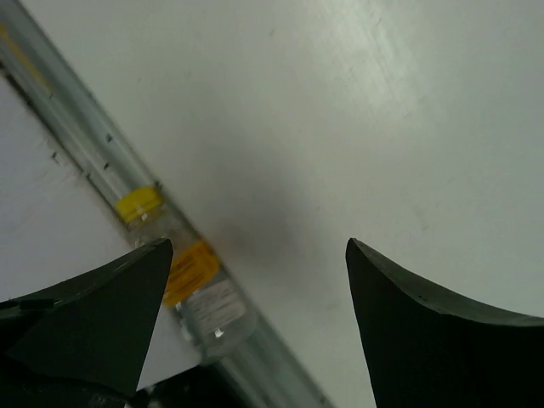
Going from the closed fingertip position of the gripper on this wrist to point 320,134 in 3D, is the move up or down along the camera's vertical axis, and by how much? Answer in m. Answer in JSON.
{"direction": "up", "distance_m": 0.070}

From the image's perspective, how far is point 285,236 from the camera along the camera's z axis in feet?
0.883

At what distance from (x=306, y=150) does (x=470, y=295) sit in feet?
0.594

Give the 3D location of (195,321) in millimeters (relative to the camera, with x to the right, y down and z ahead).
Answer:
(-64, 93, 273)

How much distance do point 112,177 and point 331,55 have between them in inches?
7.53

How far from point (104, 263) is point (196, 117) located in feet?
0.490

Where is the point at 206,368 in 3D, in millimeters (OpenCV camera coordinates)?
(-63, 153, 317)

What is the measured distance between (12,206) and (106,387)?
25.7cm

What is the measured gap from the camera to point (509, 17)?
0.208 m

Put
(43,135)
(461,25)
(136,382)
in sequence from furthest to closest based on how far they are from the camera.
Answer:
1. (43,135)
2. (461,25)
3. (136,382)

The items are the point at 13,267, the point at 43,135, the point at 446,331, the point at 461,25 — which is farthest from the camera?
the point at 13,267

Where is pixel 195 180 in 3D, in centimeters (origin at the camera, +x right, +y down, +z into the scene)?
(-6.0, -2.2, 26.1)

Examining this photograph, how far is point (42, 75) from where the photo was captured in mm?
247

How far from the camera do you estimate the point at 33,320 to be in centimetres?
6.5

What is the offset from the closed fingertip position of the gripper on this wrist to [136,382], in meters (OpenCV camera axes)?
(-0.041, 0.044, -0.036)

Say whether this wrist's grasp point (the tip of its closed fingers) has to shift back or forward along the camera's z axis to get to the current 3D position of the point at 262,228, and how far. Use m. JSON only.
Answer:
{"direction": "forward", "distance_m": 0.119}

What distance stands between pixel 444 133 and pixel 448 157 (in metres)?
0.018

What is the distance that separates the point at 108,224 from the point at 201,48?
157 millimetres

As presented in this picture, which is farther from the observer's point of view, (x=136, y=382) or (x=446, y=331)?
(x=136, y=382)

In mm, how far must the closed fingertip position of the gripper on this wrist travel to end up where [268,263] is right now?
132

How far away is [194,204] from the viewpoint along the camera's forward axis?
0.267 m

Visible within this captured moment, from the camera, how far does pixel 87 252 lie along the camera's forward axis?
0.284 metres

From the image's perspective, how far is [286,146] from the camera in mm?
246

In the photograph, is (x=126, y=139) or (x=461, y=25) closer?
(x=461, y=25)

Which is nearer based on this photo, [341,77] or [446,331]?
[446,331]

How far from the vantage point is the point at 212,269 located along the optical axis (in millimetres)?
262

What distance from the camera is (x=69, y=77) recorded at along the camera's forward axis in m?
0.245
